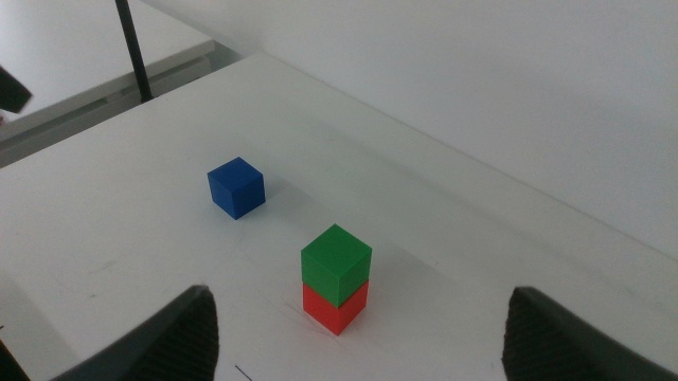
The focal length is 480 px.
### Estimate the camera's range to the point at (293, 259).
Approx. 57.9 cm

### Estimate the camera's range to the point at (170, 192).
Approx. 65.1 cm

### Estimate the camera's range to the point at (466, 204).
Approx. 66.7 cm

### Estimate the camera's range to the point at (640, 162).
Approx. 57.8 cm

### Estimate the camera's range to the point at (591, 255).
Approx. 61.2 cm

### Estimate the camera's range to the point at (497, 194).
Approx. 68.7 cm

